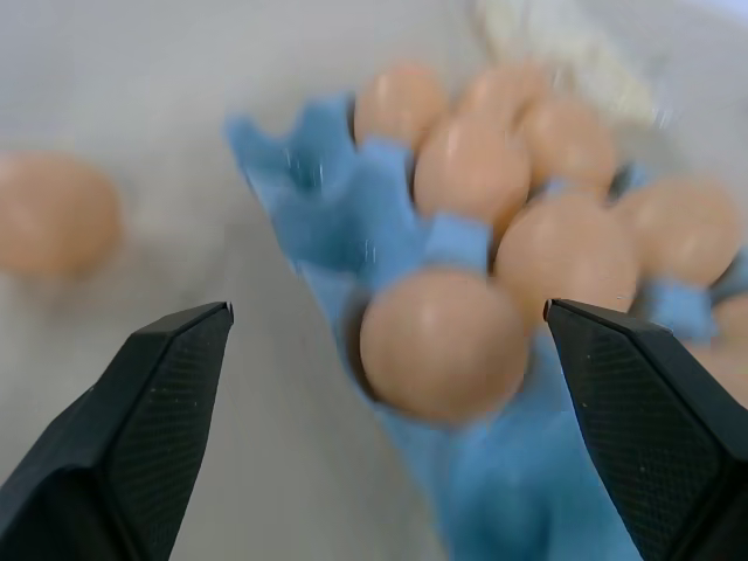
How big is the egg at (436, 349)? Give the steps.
True size ≈ 4.0 cm
Endpoints: (368, 377), (519, 316)
Size in pixels = √((519 - 368)² + (377 - 316)²) = 163 px
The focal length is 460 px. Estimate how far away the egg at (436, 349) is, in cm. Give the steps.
Depth = focal length × true size / size in pixels = 460 × 4.0 / 163 = 11.3 cm
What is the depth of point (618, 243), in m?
0.134
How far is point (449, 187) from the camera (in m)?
0.150
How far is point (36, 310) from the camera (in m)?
0.140
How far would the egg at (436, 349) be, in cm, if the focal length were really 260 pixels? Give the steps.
Depth = focal length × true size / size in pixels = 260 × 4.0 / 163 = 6.4 cm
